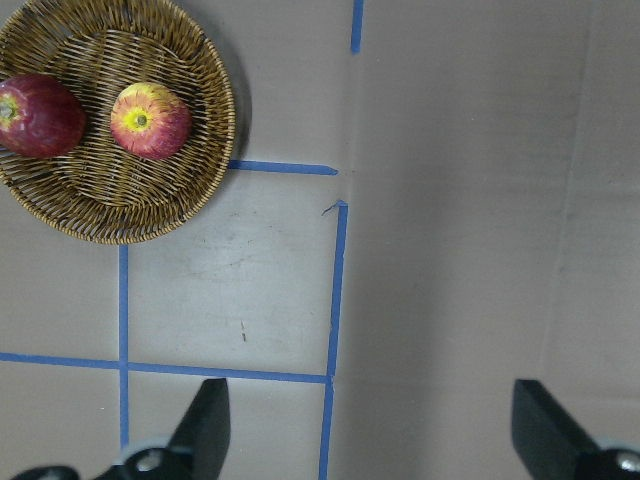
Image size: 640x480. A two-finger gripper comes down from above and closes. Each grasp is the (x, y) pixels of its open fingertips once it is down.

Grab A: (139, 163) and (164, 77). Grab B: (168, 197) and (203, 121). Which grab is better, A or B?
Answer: A

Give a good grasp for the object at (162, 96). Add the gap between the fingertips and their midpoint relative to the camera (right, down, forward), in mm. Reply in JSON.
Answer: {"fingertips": [[145, 168], [165, 75]], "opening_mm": 90, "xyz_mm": [-160, -114, 446]}

